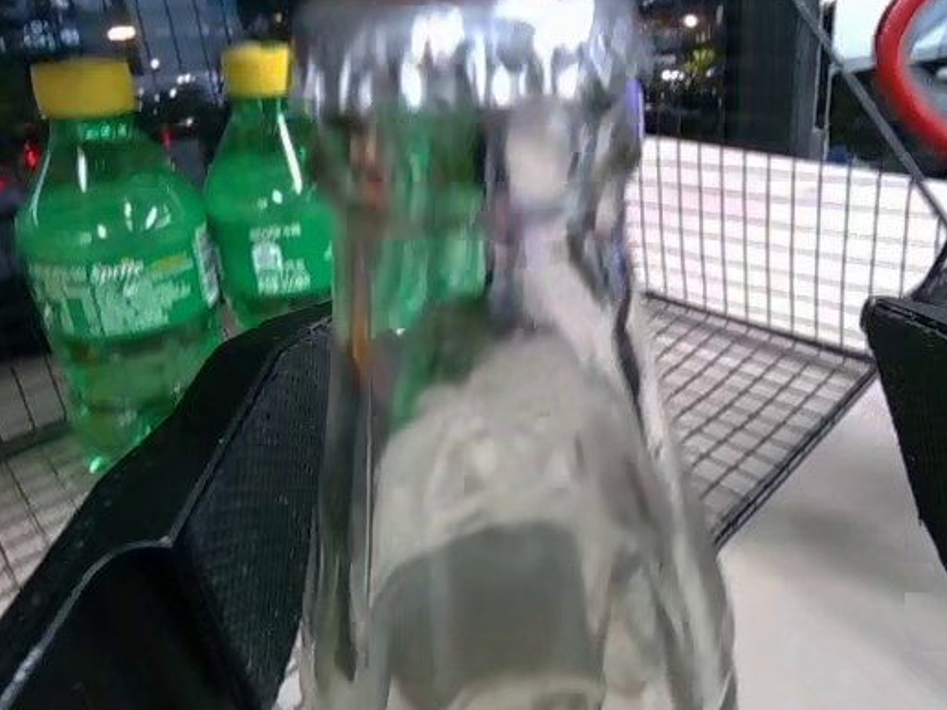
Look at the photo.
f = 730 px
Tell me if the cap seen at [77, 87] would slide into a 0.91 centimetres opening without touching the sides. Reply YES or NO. NO
